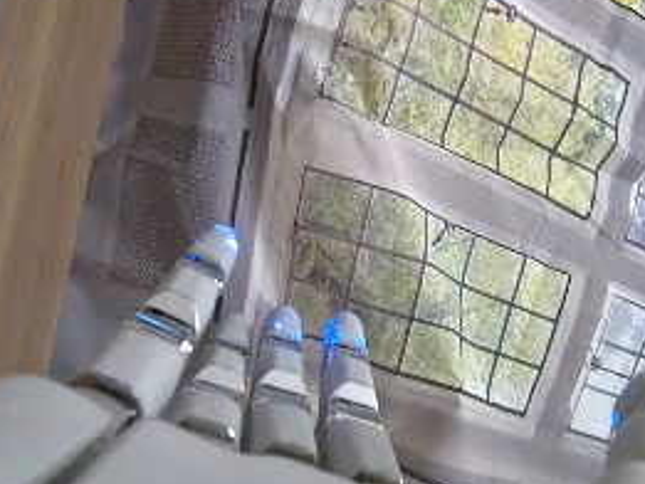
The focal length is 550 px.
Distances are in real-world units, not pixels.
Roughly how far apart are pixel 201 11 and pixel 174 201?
171 mm

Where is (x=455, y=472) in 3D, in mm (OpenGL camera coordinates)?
(140, -223, -541)

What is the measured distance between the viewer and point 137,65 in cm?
59.7

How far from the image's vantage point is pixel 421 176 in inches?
22.62

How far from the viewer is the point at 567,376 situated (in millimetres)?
635

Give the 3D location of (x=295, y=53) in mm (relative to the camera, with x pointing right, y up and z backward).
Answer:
(-24, 165, -565)

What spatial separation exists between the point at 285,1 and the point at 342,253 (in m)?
0.23

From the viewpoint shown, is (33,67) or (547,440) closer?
(33,67)

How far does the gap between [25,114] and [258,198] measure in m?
0.23

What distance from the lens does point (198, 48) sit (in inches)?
22.51

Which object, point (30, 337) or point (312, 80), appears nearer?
point (30, 337)

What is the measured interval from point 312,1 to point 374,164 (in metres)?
0.15

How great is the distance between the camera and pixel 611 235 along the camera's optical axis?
0.66m

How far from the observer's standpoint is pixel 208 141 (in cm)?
56.6

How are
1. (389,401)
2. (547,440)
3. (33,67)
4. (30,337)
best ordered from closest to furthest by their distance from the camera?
(33,67)
(30,337)
(389,401)
(547,440)

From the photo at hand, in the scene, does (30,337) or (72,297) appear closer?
(30,337)

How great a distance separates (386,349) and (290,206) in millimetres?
167

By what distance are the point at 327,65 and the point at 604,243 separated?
37.8cm

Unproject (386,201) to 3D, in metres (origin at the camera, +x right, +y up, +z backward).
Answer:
(0.065, 0.034, -0.554)

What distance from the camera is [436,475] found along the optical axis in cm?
54.0

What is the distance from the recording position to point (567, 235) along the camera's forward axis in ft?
2.08

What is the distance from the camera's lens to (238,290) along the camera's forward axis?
1.893 feet

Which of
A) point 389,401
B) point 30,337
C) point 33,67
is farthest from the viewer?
point 389,401
